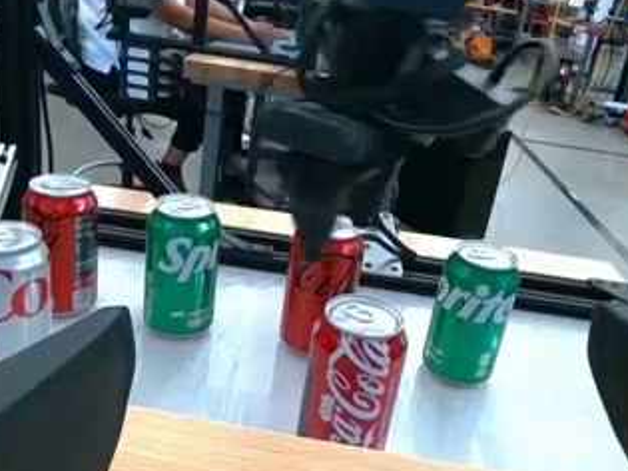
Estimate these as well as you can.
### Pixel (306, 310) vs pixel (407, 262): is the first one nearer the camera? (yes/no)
yes

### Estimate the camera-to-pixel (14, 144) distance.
roughly 72.0 centimeters

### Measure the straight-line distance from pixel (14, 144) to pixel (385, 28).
roughly 53.1 centimeters

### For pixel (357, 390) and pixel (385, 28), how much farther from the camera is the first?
roughly 9.4 centimeters

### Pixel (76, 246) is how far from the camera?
roughly 58.3 centimeters

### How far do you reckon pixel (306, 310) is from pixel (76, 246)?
roughly 21.6 centimeters

